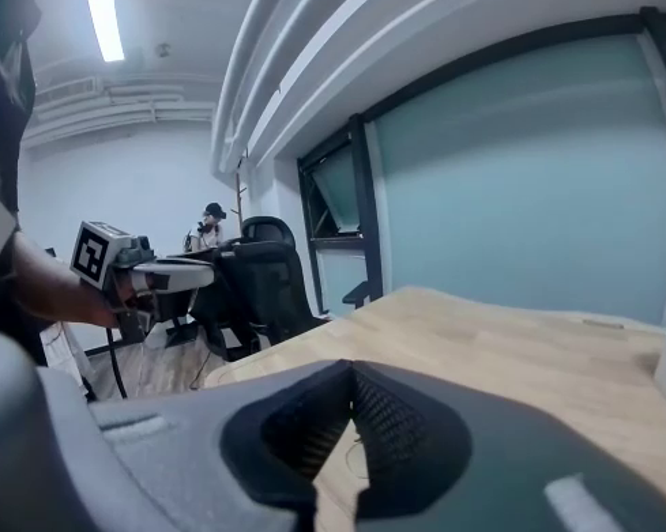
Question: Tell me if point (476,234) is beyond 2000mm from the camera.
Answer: No

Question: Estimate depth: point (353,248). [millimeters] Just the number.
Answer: 1708

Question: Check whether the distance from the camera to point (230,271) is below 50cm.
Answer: No

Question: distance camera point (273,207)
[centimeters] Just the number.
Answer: 211.4

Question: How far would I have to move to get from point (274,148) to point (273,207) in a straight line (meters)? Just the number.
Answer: 0.597

